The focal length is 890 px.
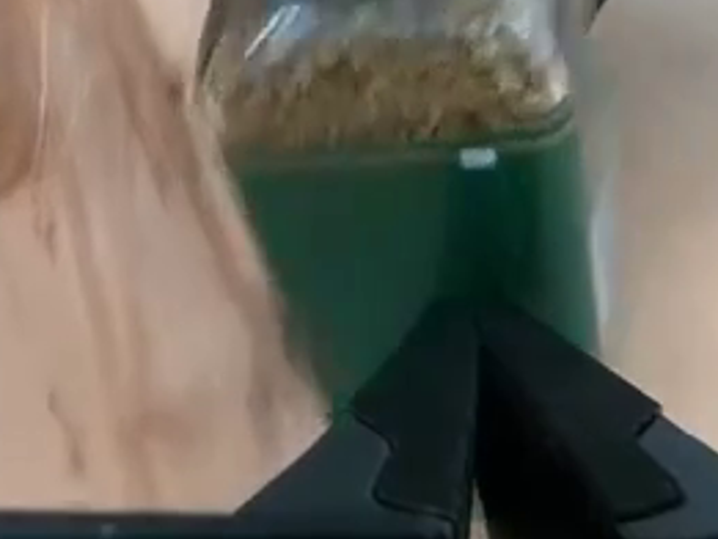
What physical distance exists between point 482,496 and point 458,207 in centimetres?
3.1

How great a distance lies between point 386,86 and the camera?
96 millimetres

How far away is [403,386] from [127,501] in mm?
102

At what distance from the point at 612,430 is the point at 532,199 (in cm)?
3.4

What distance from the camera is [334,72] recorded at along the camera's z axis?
0.096 m

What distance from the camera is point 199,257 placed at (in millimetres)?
201

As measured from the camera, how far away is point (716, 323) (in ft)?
0.515

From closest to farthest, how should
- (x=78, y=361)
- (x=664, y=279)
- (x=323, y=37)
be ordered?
(x=323, y=37), (x=664, y=279), (x=78, y=361)

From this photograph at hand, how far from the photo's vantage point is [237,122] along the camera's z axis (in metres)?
0.101

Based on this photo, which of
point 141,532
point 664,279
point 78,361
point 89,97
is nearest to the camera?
point 141,532

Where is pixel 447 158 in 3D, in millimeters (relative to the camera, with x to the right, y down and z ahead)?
(10, -12, 98)

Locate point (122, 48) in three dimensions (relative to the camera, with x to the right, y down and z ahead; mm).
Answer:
(-73, -68, 268)

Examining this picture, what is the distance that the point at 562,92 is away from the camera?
0.095 metres

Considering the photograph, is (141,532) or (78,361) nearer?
(141,532)

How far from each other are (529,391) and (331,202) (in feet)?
0.116

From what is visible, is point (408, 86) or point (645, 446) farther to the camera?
point (408, 86)

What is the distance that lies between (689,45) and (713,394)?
0.305ft

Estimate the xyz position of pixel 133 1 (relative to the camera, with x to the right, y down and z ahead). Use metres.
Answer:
(-0.074, -0.088, 0.286)

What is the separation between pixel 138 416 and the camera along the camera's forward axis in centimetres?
17.7

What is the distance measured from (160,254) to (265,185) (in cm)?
10.7

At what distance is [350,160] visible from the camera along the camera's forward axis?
0.328 ft

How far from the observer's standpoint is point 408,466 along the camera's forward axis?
67 mm

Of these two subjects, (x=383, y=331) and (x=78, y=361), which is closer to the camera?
(x=383, y=331)
